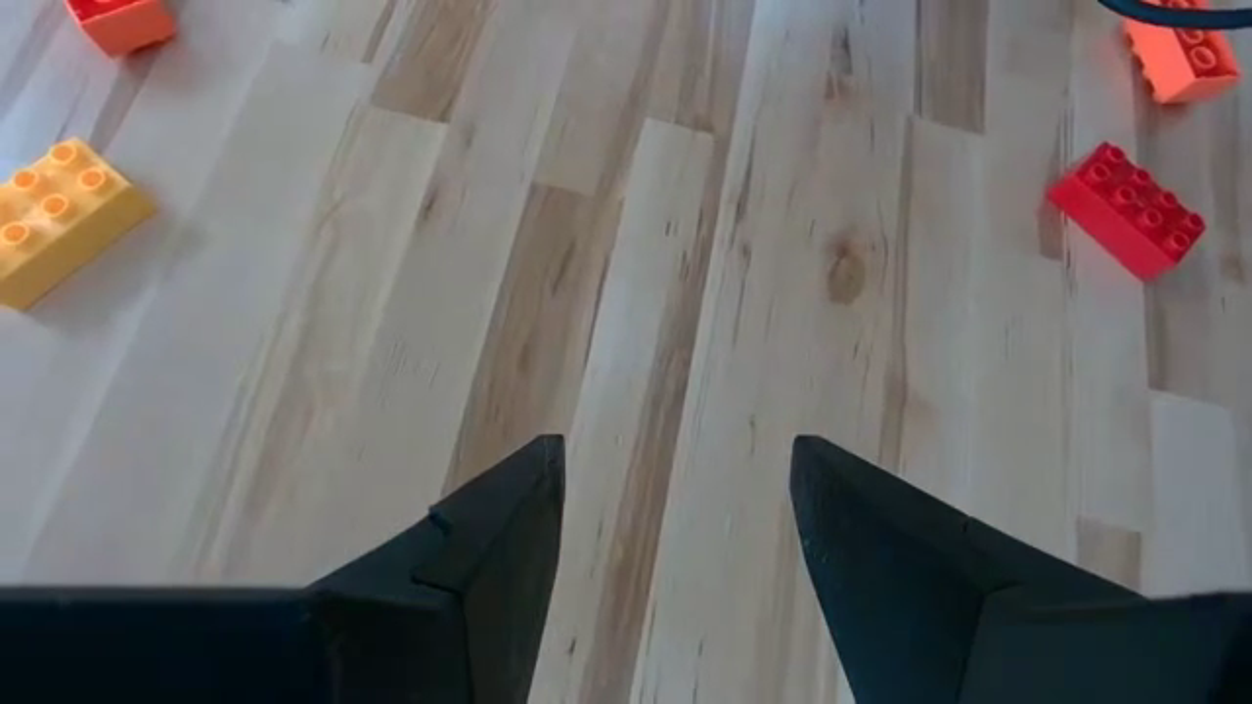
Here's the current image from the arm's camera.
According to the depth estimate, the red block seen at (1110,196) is 0.312 metres from the camera.
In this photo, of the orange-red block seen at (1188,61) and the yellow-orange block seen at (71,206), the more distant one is the orange-red block.
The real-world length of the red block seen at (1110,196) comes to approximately 0.064 metres.
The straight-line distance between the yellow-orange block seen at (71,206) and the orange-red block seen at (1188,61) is 0.537 metres.
